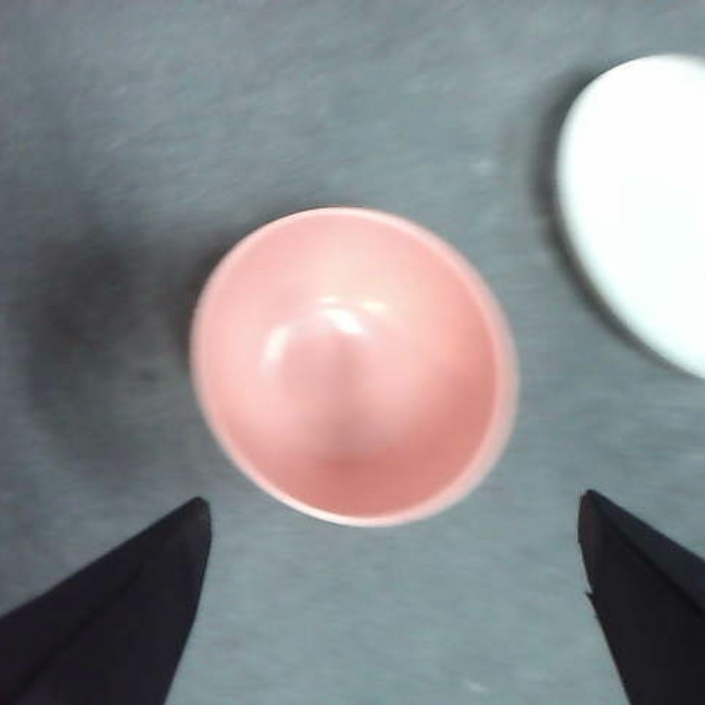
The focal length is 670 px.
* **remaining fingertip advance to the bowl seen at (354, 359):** 17.6 centimetres
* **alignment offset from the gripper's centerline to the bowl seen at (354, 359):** left: 2.0 centimetres, then down: 3.7 centimetres
